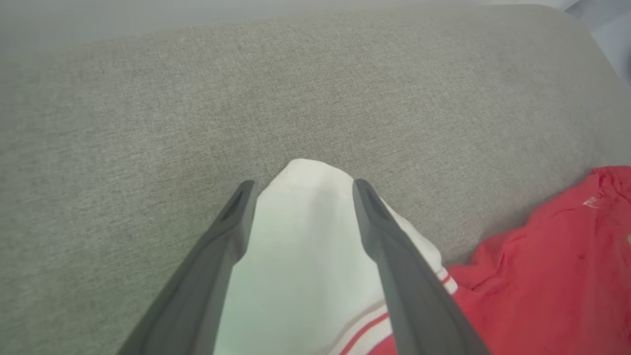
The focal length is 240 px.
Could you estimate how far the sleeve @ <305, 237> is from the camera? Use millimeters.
146
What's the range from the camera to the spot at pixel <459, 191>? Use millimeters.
189
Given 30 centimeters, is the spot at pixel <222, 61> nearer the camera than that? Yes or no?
Yes.
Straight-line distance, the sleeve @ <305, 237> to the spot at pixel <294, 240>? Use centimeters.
0.7
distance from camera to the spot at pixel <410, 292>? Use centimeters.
6.1
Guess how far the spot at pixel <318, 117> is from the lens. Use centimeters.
17.7
